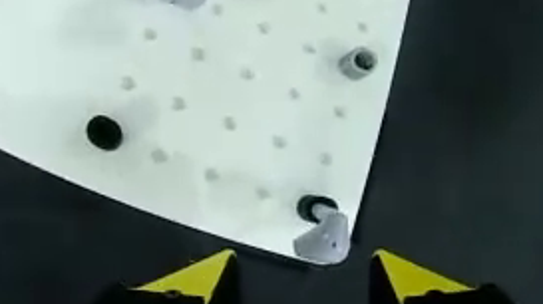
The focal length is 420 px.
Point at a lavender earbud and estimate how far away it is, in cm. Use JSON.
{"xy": [319, 231], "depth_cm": 12.8}
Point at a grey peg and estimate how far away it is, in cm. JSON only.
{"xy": [359, 64], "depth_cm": 17.4}
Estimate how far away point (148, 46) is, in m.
0.145
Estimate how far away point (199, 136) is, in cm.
14.7
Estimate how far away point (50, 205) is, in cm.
12.4
